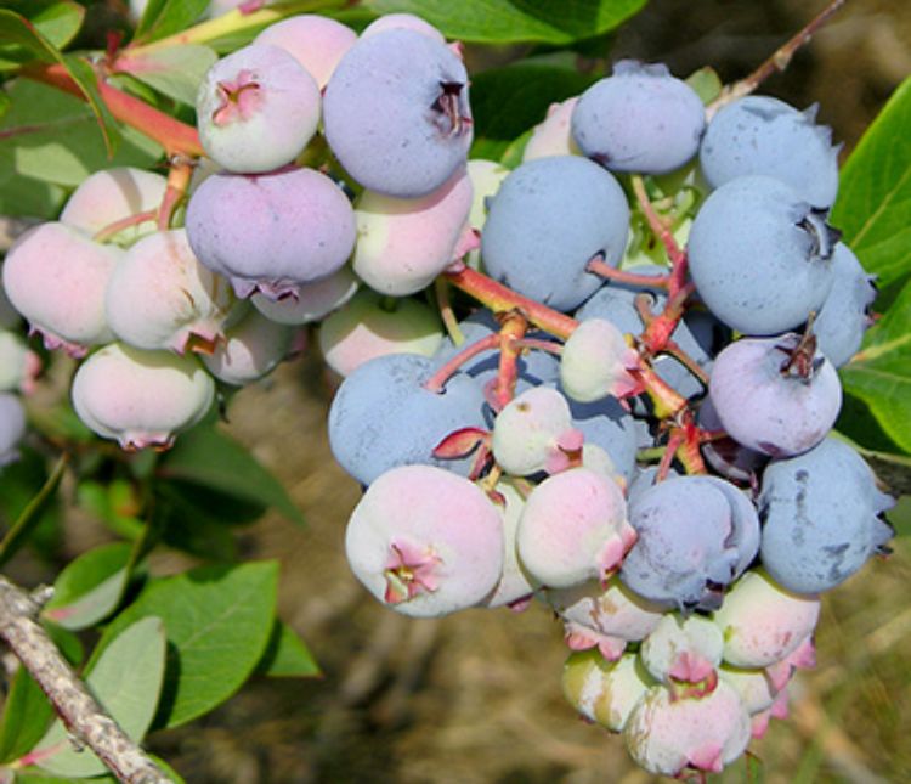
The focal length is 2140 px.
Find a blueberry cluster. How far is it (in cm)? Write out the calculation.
Position in the image: (621, 393)
Opposite edges: (606, 723), (665, 72)
Size in pixels = sqrt((665 - 606)^2 + (723 - 72)^2) = 654 px
True size ≈ 5.4 cm
Distance = focal length * true size / size in pixels = 2140 * 5.4 / 654 = 17.7 cm
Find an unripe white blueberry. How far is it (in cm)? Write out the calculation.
Position in the image: (425, 541)
Opposite edges: (354, 511), (501, 574)
Size in pixels = sqrt((501 - 354)^2 + (574 - 511)^2) = 160 px
True size ≈ 1.3 cm
Distance = focal length * true size / size in pixels = 2140 * 1.3 / 160 = 17.4 cm
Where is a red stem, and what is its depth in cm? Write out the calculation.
Position in the image: (126, 110)
Opposite edges: (29, 66), (202, 148)
Size in pixels = sqrt((202 - 29)^2 + (148 - 66)^2) = 191 px
True size ≈ 1.8 cm
Distance = focal length * true size / size in pixels = 2140 * 1.8 / 191 = 20.2 cm
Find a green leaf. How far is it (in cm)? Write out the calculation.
Position in the image: (205, 632)
Opposite edges: (154, 722), (259, 562)
Size in pixels = sqrt((259 - 154)^2 + (722 - 562)^2) = 191 px
True size ≈ 2.3 cm
Distance = focal length * true size / size in pixels = 2140 * 2.3 / 191 = 25.8 cm
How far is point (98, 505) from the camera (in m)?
0.312
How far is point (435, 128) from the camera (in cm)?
17.3
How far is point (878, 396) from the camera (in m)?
0.208
